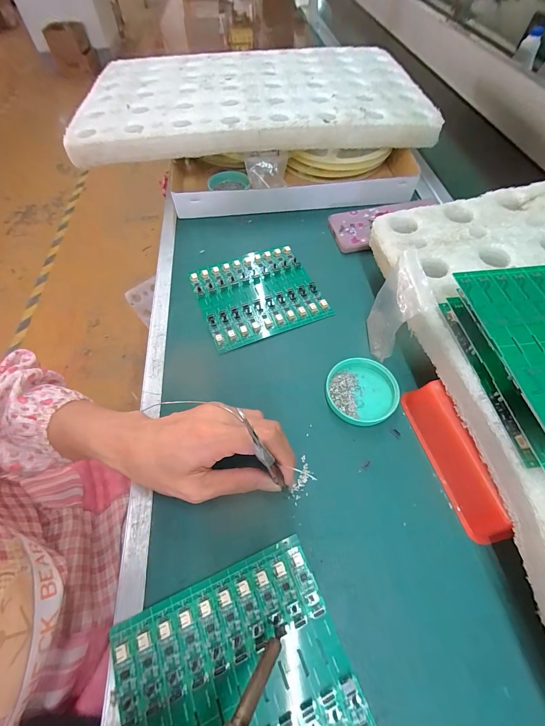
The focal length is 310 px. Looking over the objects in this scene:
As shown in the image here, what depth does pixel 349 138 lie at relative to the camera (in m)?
0.45

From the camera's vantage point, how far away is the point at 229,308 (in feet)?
1.17

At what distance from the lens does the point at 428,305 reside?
0.26 meters

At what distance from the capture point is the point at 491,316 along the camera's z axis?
21.2cm

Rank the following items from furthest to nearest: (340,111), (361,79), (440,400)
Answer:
(361,79), (340,111), (440,400)

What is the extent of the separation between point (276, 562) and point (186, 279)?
317 millimetres

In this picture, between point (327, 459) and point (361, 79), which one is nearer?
point (327, 459)

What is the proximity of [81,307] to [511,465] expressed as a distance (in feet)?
5.54

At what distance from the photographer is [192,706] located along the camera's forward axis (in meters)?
0.19

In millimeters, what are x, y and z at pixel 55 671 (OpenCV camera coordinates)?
(-188, 268, 270)

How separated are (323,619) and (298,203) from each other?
0.47 metres

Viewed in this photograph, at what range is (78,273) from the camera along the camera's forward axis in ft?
5.15

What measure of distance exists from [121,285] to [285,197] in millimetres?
1331

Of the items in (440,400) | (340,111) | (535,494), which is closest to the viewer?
(535,494)

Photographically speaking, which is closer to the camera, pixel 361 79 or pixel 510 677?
pixel 510 677

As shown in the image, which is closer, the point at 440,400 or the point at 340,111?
the point at 440,400

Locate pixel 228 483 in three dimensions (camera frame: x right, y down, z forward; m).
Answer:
(-0.031, 0.087, 0.224)

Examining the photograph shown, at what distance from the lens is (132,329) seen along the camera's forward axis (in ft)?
4.41

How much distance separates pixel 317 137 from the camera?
0.45 meters

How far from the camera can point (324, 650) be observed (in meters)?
0.20

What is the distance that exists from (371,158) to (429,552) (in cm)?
51.8

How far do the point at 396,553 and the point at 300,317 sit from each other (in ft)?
0.78

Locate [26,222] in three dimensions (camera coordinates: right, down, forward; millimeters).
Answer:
(-1392, -793, 1754)
